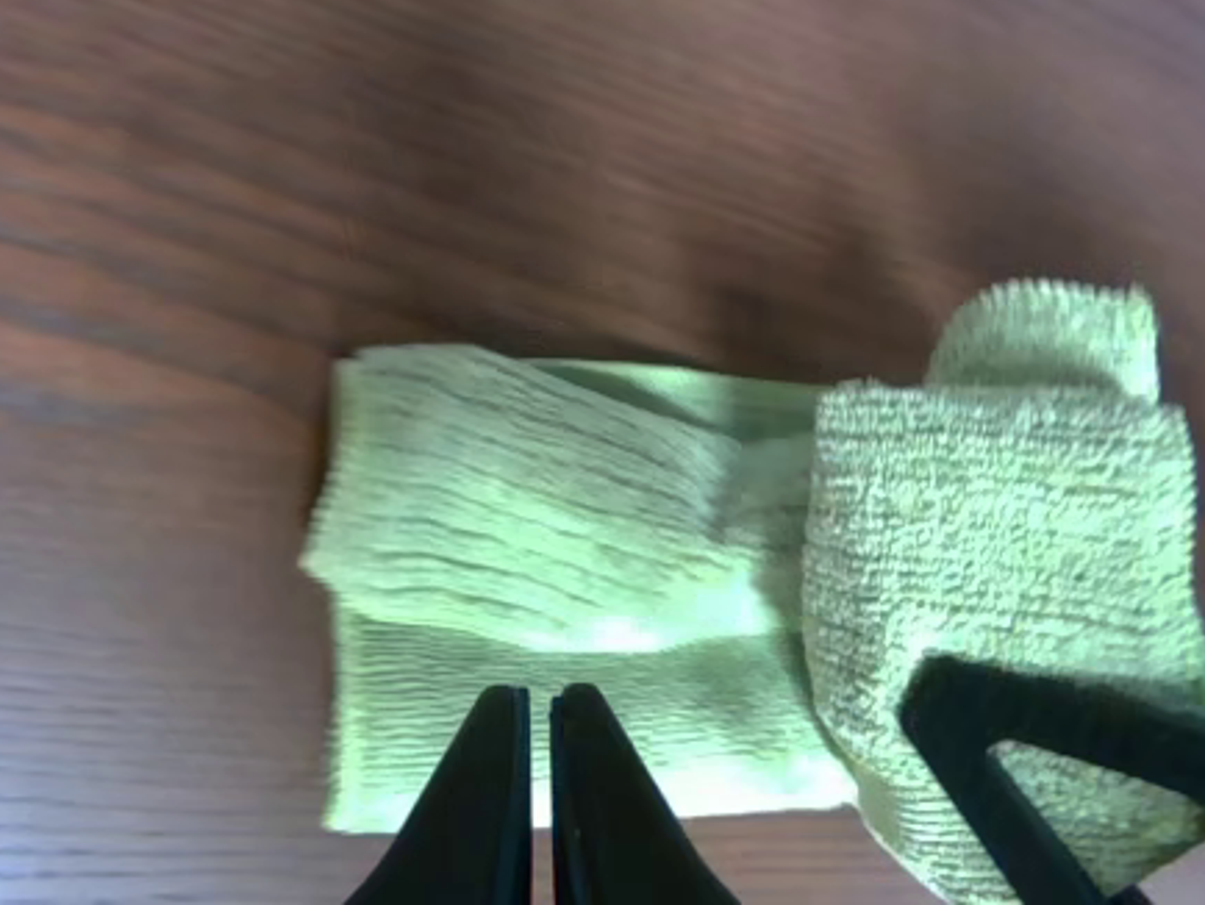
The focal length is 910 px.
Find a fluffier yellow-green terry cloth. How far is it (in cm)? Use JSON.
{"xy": [689, 539], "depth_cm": 22.8}
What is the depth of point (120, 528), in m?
0.20
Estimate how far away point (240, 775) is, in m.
0.20
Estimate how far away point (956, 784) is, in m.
0.15
